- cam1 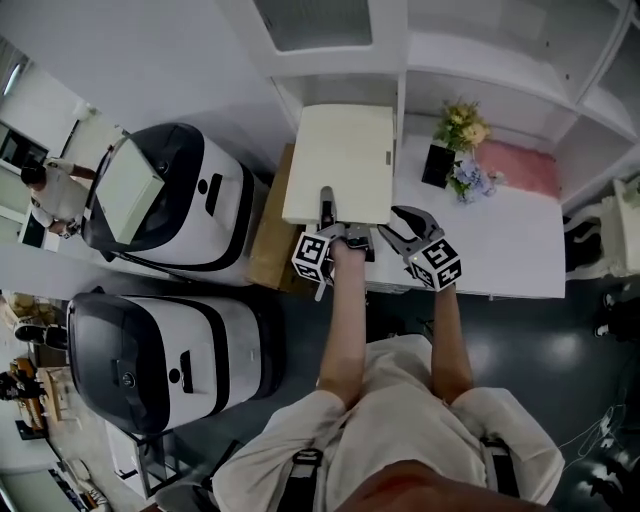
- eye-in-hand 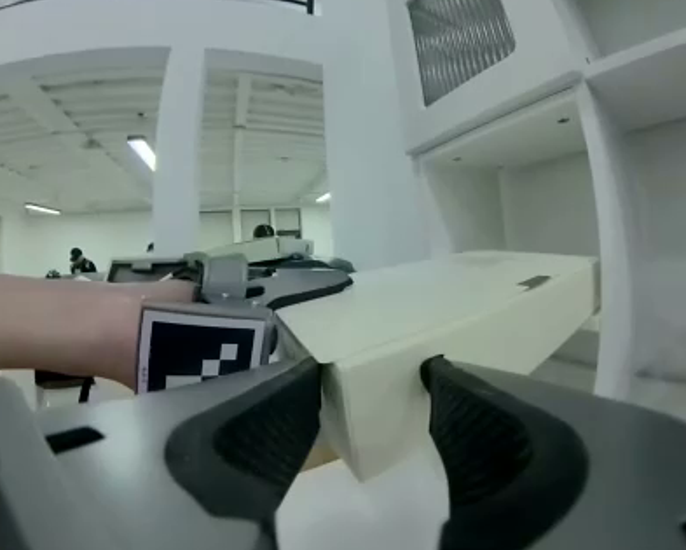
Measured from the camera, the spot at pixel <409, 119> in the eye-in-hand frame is 0.385 meters away.
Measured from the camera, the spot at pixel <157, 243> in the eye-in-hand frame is 1.227 meters away.
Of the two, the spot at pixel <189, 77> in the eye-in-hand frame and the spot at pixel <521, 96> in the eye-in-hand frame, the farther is the spot at pixel <189, 77> in the eye-in-hand frame.
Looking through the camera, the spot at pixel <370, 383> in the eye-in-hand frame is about 0.104 meters away.
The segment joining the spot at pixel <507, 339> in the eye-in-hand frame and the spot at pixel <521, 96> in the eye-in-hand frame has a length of 0.269 meters.
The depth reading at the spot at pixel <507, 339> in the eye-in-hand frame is 0.125 meters.
